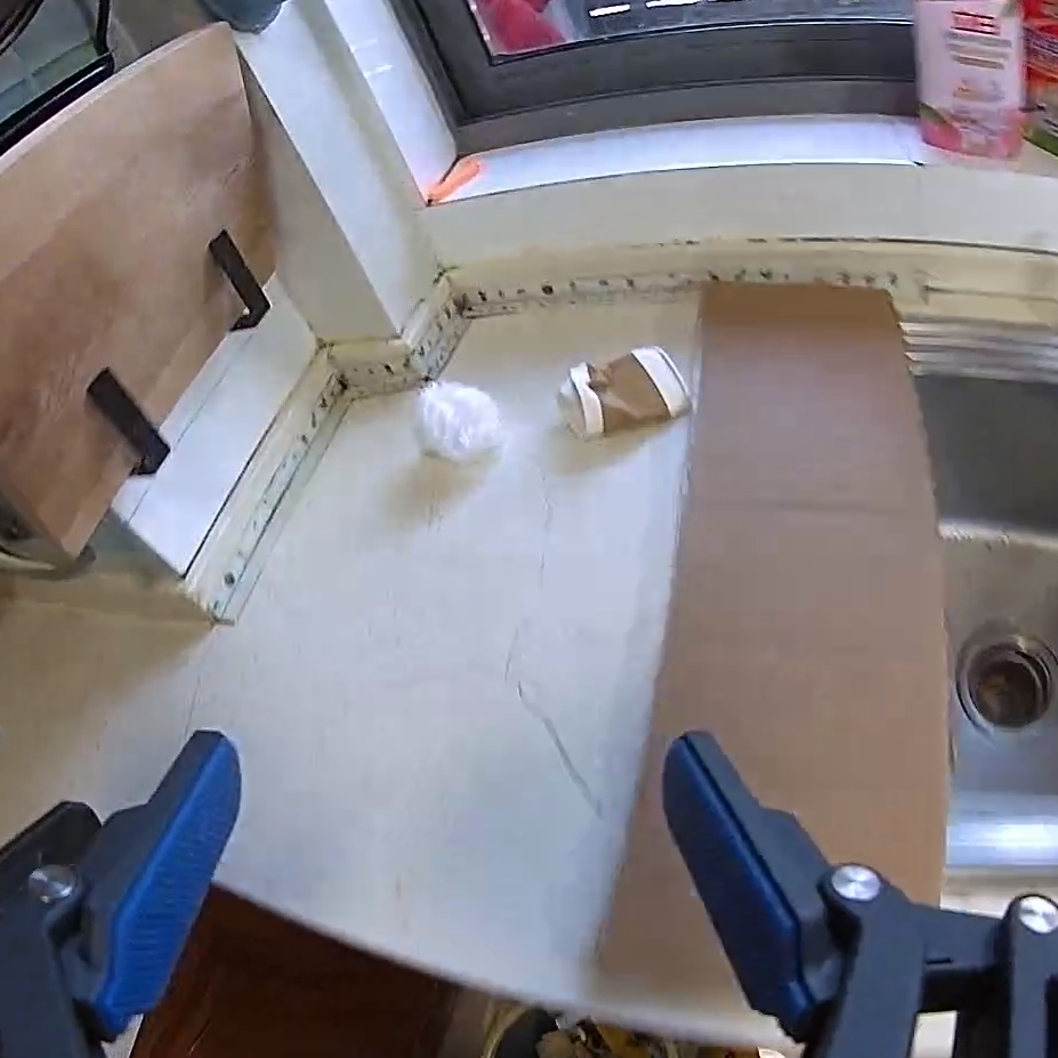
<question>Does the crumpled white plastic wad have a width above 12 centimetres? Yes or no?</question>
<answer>No.</answer>
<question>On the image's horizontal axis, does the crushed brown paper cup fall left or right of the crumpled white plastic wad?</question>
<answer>Right.</answer>
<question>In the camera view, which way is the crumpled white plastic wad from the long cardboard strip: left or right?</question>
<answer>Left.</answer>
